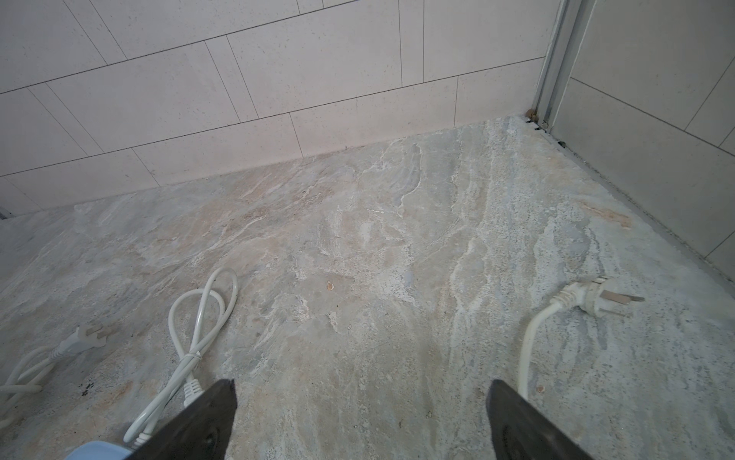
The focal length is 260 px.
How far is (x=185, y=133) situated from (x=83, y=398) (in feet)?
1.43

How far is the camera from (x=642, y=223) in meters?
0.27

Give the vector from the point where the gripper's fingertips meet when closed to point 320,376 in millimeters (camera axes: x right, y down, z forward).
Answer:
(-29, 56, 134)

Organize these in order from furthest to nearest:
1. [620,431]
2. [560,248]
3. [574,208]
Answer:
[574,208]
[560,248]
[620,431]

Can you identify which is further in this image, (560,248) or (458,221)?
(458,221)

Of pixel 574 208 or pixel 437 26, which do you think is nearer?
pixel 574 208

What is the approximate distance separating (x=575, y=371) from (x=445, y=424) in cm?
10.8

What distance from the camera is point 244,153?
1.765 ft

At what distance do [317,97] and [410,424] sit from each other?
0.48 metres

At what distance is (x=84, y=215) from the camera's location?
0.52 m

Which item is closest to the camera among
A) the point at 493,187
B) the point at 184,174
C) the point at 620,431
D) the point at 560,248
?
the point at 620,431

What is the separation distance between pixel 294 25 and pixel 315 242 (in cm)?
32.8

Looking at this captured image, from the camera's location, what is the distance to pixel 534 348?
0.21 metres

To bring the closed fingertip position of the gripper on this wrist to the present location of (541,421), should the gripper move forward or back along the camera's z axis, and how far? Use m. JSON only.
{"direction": "back", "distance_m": 0.025}

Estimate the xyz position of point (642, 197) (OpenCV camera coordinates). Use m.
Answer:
(0.379, -0.061, 0.339)

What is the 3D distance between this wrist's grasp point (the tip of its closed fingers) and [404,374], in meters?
0.14

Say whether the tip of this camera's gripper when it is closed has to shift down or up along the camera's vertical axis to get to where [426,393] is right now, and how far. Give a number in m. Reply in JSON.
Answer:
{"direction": "down", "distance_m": 0.058}

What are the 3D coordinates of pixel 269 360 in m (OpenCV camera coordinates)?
(-0.080, 0.101, 0.247)

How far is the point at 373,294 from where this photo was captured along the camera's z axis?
0.896 ft

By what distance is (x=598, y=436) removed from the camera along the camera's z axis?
0.17 metres

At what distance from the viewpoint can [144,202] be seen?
19.98 inches

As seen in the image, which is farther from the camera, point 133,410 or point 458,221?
point 458,221

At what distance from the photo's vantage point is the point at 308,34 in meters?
0.41

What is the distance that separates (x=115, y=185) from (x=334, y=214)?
1.805ft

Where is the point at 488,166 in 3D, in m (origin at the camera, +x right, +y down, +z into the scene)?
(0.199, -0.112, 0.382)

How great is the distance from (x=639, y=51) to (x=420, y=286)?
15.52 inches

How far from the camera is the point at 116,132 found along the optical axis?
50.2 cm
